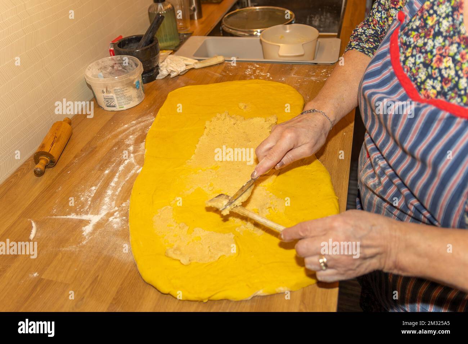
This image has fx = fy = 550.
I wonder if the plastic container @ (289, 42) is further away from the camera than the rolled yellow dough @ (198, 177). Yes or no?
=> yes
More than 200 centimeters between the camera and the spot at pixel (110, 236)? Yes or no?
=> no
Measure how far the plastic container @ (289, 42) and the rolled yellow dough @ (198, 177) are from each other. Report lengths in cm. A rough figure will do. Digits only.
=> 63
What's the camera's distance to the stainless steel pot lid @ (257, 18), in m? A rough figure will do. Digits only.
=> 1.95
